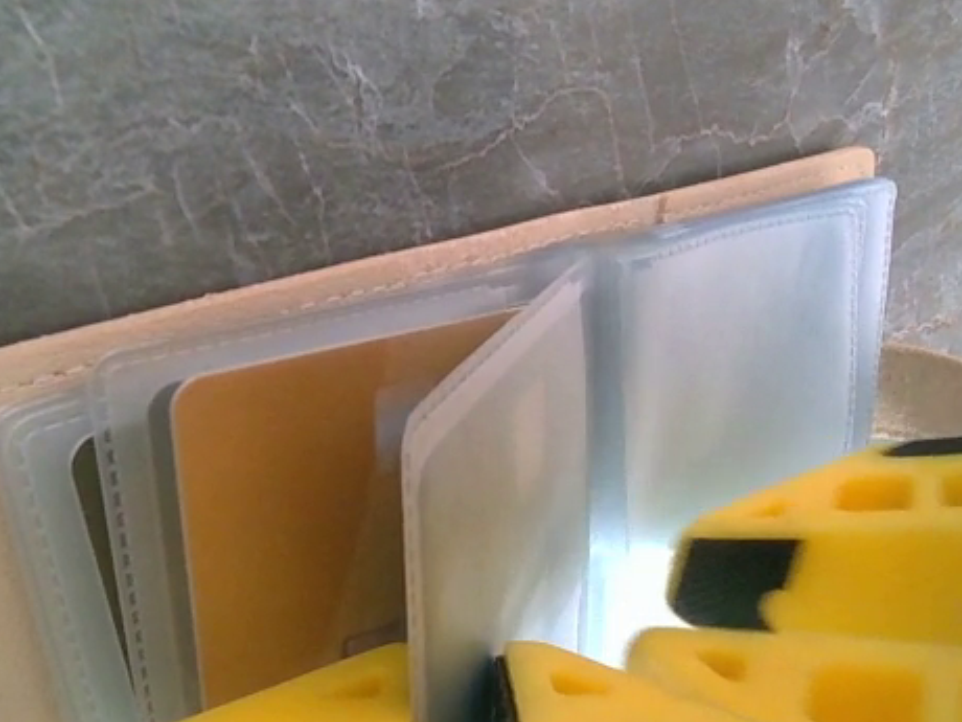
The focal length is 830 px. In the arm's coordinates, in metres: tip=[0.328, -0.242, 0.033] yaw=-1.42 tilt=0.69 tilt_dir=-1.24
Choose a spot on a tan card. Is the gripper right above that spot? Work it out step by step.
Tan card: pixel (277, 499)
Going straight down, the gripper lands at: (464, 679)
Error right in the picture ≈ -0.015 m
Error up in the picture ≈ 0.023 m
Picture right, in the arm's axes = (cos(yaw), sin(yaw)) = (cos(-1.42), sin(-1.42)) = (0.150, -0.989)
Picture up, in the arm's axes = (-sin(yaw), cos(yaw)) = (0.989, 0.150)
Move = error right · picture right + error up · picture up = -0.015 · (0.150, -0.989) + 0.023 · (0.989, 0.150) = (0.020, 0.018) m
Target = tip + move = (0.328, -0.242) + (0.020, 0.018) = (0.348, -0.224) m
Distance to move = √(0.020² + 0.018²) = 0.027 m
Lined up (within 0.02 m)? 0.027 ≥ 0.02, so no
